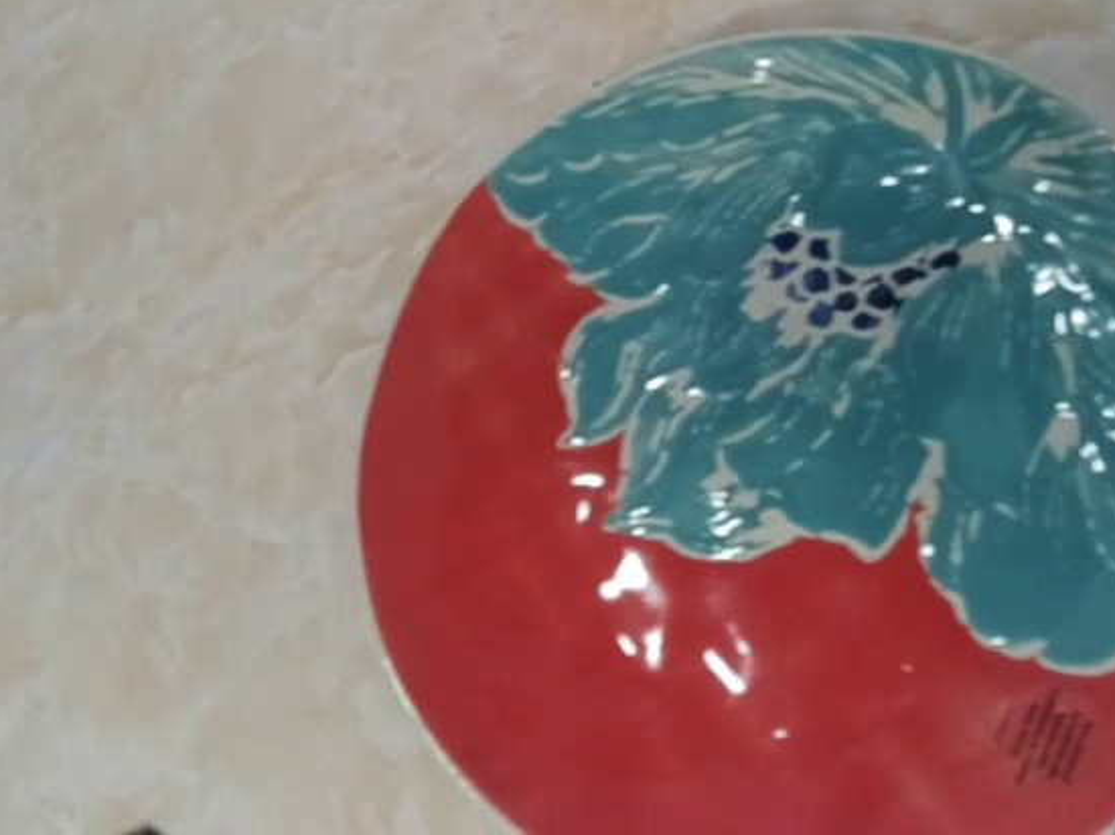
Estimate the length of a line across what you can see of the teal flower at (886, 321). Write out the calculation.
Actual span ≈ 12.1 cm
Endpoints: (820, 535), (969, 57)
Span in the image = √((969 - 820)² + (535 - 57)²) = 501 px
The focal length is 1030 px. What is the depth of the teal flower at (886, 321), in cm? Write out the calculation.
Distance from the camera = focal length · actual span / span in the image = 1030 · 12.1 / 501 = 24.9 cm
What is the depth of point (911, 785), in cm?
21.0
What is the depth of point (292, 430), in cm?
29.7
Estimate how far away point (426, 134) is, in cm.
31.3
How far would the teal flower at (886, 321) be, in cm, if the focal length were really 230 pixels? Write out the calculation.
Distance from the camera = focal length · actual span / span in the image = 230 · 12.1 / 501 = 5.6 cm
